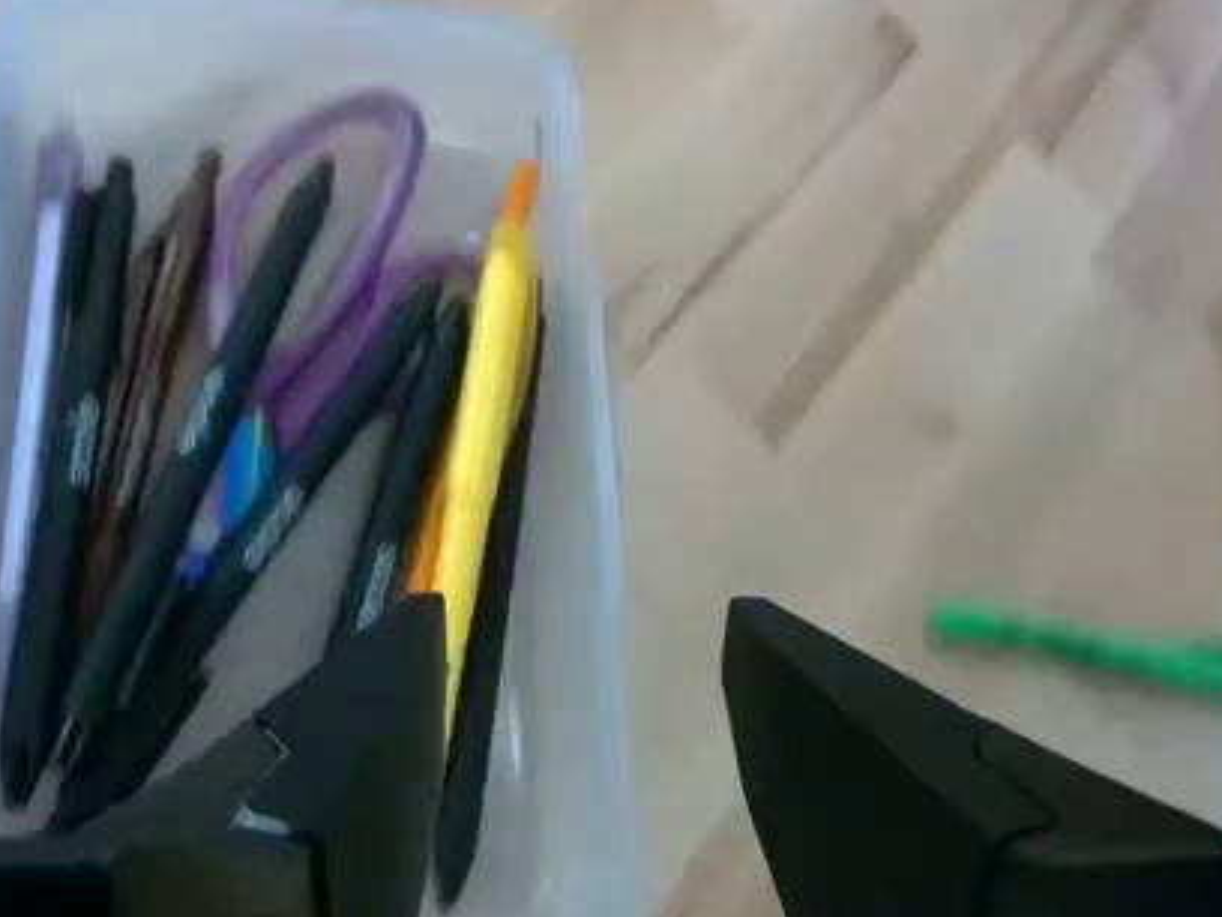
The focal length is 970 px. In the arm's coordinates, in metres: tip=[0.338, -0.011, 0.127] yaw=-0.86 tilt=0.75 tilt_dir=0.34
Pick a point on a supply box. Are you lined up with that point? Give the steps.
Supply box: pixel (546, 100)
Spot straight below the gripper: (380, 724)
Offset right in the image ≈ 0.040 m
Offset up in the image ≈ 0.170 m
Image right, in the arm's axes = (cos(yaw), sin(yaw)) = (cos(-0.86), sin(-0.86)) = (0.652, -0.758)
Image up, in the arm's axes = (-sin(yaw), cos(yaw)) = (0.758, 0.652)
Move = offset right × image right + offset up × image up = 0.040 × (0.652, -0.758) + 0.170 × (0.758, 0.652) = (0.155, 0.081) m
New position = tip + move = (0.338, -0.011) + (0.155, 0.081) = (0.493, 0.070) m
Length of the move = √(0.155² + 0.081²) = 0.175 m
Lined up (within 0.02 m)? 0.175 ≥ 0.02, so no
